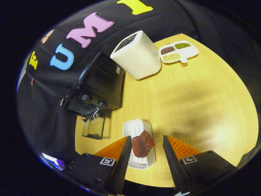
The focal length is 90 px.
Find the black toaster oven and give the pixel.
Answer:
(99, 81)

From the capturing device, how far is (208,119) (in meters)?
0.131

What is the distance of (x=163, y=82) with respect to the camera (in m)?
0.260

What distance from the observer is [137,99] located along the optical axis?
311 millimetres

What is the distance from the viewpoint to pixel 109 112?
404mm

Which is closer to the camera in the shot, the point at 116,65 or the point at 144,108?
the point at 144,108

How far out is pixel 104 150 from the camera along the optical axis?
91 millimetres

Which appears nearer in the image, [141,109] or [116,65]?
[141,109]

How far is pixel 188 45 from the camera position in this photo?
8.90 inches

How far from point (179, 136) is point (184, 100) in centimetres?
10.2

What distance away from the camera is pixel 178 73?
0.761 feet

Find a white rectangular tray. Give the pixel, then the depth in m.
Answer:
(135, 128), 0.254 m

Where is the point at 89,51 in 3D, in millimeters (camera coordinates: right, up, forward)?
(-370, 454, 613)

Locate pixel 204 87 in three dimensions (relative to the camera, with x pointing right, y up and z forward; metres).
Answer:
(0.180, 0.034, 0.164)

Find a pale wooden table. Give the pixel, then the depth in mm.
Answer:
[192,103], 174 mm

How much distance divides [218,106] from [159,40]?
0.628 meters

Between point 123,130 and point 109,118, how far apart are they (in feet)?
0.573

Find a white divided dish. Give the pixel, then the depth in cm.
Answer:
[178,52], 24.3 cm

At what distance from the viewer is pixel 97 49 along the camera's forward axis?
606 mm

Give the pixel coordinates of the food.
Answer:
(143,143)

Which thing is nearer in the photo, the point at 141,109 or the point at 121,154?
the point at 121,154

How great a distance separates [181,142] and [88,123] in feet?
1.886
